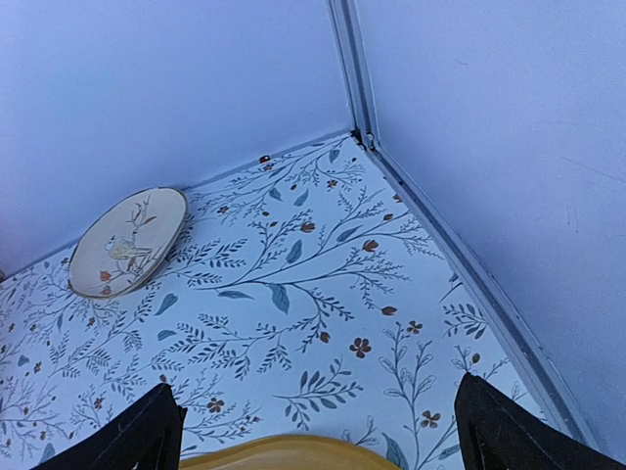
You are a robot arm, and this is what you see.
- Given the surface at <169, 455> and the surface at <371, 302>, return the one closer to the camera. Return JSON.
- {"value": "surface at <169, 455>"}
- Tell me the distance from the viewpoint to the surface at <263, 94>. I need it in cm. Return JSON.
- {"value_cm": 44.4}
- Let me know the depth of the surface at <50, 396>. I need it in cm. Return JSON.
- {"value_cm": 26.5}
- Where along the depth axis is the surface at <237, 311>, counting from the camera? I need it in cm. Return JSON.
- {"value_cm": 29.9}
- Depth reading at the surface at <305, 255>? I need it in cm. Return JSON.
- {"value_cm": 33.0}
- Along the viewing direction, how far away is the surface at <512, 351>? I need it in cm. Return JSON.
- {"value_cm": 21.3}
